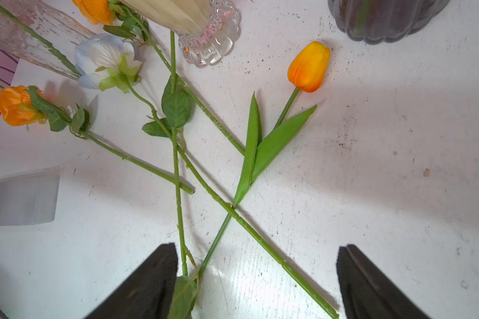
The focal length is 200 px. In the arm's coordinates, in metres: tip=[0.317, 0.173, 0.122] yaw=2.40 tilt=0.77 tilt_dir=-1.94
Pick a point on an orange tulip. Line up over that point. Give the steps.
Orange tulip: at (309, 66)
Where the gripper would land: (300, 224)
Error right in the image: about 0.019 m
Error up in the image: about 0.136 m
Image right, in the arm's axes = (cos(yaw), sin(yaw)) = (cos(2.40), sin(2.40)) = (-0.737, 0.675)
Image up, in the arm's axes = (-sin(yaw), cos(yaw)) = (-0.675, -0.737)
Move = error right * image right + error up * image up = 0.019 * (-0.737, 0.675) + 0.136 * (-0.675, -0.737) = (-0.106, -0.087) m
Target = tip + move = (0.317, 0.173) + (-0.106, -0.087) = (0.211, 0.086) m
Length of the move = sqrt((-0.106)^2 + (-0.087)^2) = 0.137 m
Lined up already (within 0.02 m)? 0.137 >= 0.02, so no
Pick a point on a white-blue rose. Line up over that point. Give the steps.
White-blue rose: at (105, 59)
Where the gripper would land: (300, 224)
Error right in the image: about -0.251 m
Error up in the image: about 0.192 m
Image right, in the arm's axes = (cos(yaw), sin(yaw)) = (cos(2.40), sin(2.40)) = (-0.737, 0.675)
Image up, in the arm's axes = (-sin(yaw), cos(yaw)) = (-0.675, -0.737)
Move = error right * image right + error up * image up = -0.251 * (-0.737, 0.675) + 0.192 * (-0.675, -0.737) = (0.055, -0.311) m
Target = tip + move = (0.317, 0.173) + (0.055, -0.311) = (0.372, -0.138) m
Length of the move = sqrt(0.055^2 + (-0.311)^2) = 0.316 m
Lined up already (within 0.02 m)? 0.316 >= 0.02, so no
